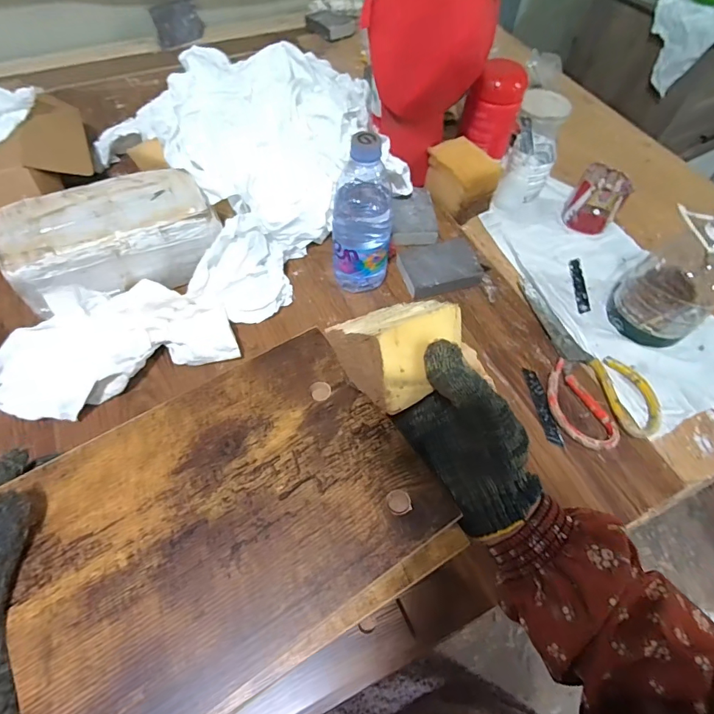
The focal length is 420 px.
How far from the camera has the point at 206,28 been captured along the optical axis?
992 millimetres

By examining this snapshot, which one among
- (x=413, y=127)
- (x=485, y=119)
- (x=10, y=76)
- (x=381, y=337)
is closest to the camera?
(x=381, y=337)

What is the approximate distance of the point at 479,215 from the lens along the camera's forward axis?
26.08 inches

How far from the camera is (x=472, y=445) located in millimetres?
259

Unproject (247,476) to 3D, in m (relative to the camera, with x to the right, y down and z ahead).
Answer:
(-0.072, 0.079, 0.274)

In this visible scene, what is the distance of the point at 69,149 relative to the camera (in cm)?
61.8

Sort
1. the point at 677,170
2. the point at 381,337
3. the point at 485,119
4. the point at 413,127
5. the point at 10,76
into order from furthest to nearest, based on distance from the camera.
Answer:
the point at 10,76, the point at 677,170, the point at 485,119, the point at 413,127, the point at 381,337

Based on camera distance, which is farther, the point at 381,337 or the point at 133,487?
the point at 133,487

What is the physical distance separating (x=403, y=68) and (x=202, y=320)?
0.372m

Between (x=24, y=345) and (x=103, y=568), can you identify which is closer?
(x=103, y=568)

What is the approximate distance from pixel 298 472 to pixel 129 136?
67.2cm

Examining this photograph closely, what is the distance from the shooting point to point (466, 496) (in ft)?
0.875

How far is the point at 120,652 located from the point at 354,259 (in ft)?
1.383

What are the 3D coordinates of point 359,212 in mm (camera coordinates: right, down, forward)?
(3, -163, 480)

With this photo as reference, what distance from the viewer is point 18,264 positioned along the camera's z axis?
45.1cm

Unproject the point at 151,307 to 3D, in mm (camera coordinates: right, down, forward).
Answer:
(-234, -56, 480)

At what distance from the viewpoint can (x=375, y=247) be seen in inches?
19.85

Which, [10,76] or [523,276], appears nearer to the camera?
[523,276]

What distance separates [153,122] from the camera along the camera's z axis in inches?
24.02

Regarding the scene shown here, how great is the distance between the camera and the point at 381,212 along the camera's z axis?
47.9 cm

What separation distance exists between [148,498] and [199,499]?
33mm

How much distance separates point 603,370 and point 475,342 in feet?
0.504
